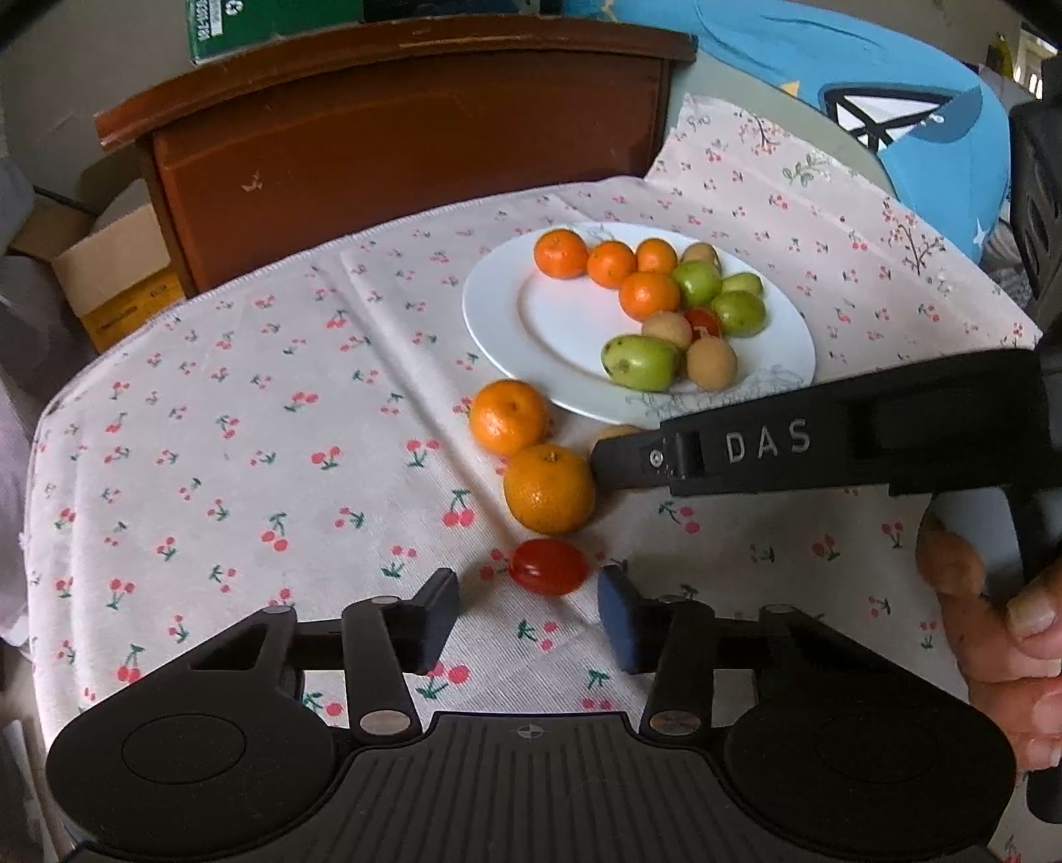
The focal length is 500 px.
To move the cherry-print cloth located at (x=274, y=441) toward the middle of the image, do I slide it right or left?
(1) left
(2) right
(2)
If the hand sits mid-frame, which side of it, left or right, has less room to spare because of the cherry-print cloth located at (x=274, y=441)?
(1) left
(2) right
(1)
